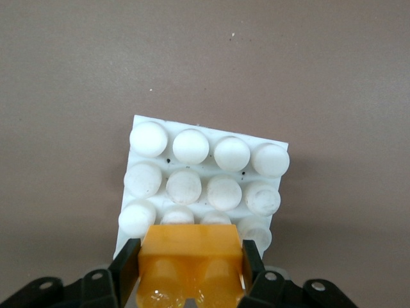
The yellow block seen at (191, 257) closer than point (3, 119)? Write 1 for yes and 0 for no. 1
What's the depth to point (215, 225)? about 6.8 inches
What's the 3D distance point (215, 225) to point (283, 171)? about 2.6 inches
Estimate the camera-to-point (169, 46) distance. about 7.6 inches
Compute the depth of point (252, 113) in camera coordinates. about 8.1 inches
